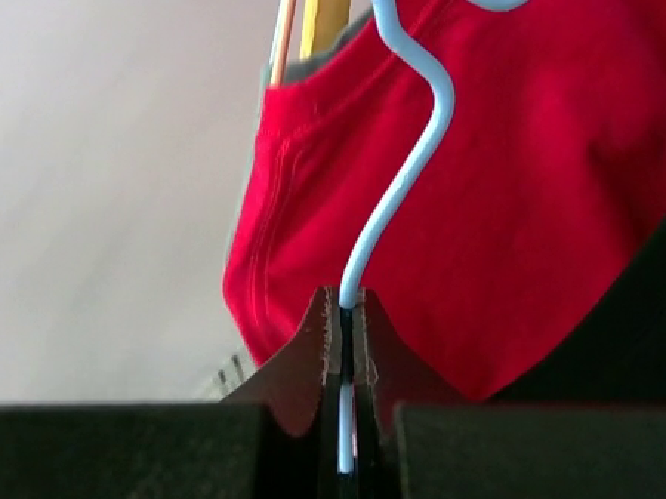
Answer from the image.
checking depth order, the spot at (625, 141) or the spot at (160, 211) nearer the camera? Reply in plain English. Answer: I'd say the spot at (625, 141).
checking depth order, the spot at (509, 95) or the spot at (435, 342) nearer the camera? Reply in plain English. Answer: I'd say the spot at (509, 95).
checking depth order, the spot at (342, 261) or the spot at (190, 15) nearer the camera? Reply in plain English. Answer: I'd say the spot at (342, 261).
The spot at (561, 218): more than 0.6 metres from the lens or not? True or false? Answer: false
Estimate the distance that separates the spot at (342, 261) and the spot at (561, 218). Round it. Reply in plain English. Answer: ~0.11 metres
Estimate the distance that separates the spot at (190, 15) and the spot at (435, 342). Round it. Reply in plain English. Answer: About 0.37 metres, straight-line.
